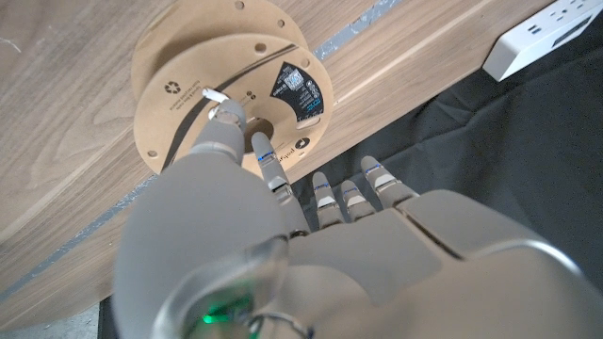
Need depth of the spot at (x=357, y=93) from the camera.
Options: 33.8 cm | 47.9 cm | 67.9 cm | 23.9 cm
33.8 cm
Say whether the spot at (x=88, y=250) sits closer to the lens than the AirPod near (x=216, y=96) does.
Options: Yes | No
No
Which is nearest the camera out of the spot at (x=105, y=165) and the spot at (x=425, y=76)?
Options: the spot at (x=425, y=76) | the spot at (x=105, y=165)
the spot at (x=105, y=165)
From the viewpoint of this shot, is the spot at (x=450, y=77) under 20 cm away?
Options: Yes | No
No
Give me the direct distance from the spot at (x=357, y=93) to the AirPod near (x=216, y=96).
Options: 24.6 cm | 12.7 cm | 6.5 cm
24.6 cm
